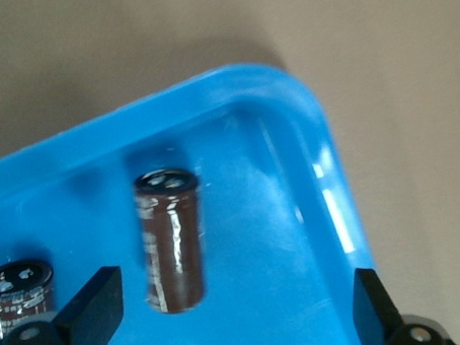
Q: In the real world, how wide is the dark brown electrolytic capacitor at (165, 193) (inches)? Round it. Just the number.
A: 1
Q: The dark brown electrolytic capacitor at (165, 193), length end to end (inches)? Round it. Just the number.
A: 3
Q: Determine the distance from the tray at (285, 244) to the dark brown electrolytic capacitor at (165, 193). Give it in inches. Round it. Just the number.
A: 3
